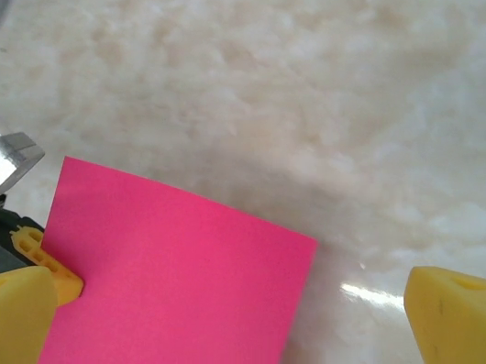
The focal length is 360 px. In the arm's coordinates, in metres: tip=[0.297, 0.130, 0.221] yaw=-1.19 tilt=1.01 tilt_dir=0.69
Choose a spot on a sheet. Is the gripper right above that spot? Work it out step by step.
Sheet: at (182, 290)
Where the gripper would land: (354, 318)
Offset right in the image ~ -0.100 m
Offset up in the image ~ 0.016 m
Image right, in the arm's axes = (cos(yaw), sin(yaw)) = (cos(-1.19), sin(-1.19)) = (0.372, -0.928)
Image up, in the arm's axes = (-sin(yaw), cos(yaw)) = (0.928, 0.372)
Move = offset right * image right + offset up * image up = -0.100 * (0.372, -0.928) + 0.016 * (0.928, 0.372) = (-0.022, 0.099) m
Target = tip + move = (0.297, 0.130) + (-0.022, 0.099) = (0.275, 0.229) m
Length of the move = sqrt((-0.022)**2 + 0.099**2) = 0.101 m
Lined up (within 0.02 m)? 0.101 >= 0.02, so no
